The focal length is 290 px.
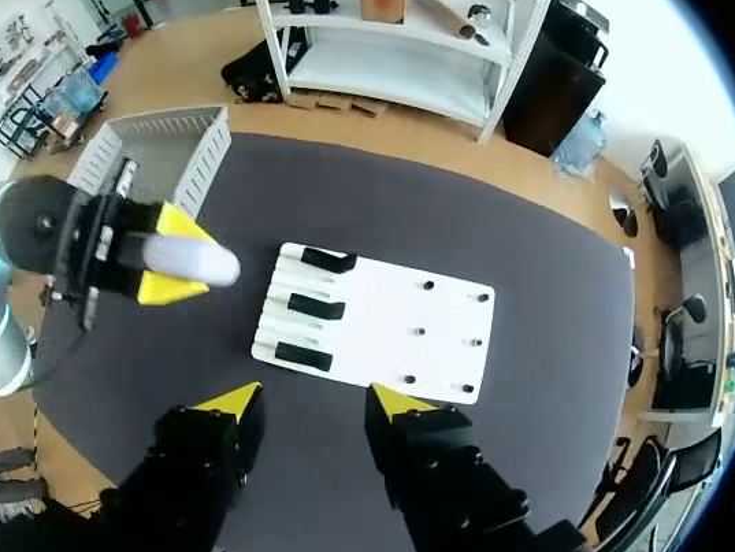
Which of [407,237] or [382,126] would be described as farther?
[382,126]

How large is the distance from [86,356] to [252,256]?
35.8 centimetres

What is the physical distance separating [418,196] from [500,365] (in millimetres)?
266

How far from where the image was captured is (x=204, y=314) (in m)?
0.344

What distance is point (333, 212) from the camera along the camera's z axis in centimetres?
39.8

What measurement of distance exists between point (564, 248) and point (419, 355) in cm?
32.1

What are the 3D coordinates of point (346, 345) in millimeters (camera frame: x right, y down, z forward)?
(-24, 84, 343)

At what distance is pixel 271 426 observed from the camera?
0.313 meters

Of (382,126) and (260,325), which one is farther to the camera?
(382,126)

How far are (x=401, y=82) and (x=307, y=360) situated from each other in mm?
1523

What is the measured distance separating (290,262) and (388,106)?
142.5cm

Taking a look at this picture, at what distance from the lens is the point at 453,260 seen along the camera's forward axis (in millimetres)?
390

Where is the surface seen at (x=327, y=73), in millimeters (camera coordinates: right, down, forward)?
(-171, -1114, 1296)

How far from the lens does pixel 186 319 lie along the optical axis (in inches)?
13.38

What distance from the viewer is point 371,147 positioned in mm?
1329

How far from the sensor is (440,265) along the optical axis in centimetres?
38.7

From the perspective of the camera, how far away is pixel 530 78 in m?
1.079

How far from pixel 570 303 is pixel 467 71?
5.424ft

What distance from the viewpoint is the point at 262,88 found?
4.292 ft

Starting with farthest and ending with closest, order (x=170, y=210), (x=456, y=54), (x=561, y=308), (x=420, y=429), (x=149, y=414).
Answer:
1. (x=456, y=54)
2. (x=561, y=308)
3. (x=149, y=414)
4. (x=170, y=210)
5. (x=420, y=429)

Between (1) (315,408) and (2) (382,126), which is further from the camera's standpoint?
(2) (382,126)

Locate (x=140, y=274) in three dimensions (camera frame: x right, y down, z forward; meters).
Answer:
(-0.133, -0.002, 0.133)

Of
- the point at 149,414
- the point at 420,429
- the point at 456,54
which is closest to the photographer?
the point at 420,429
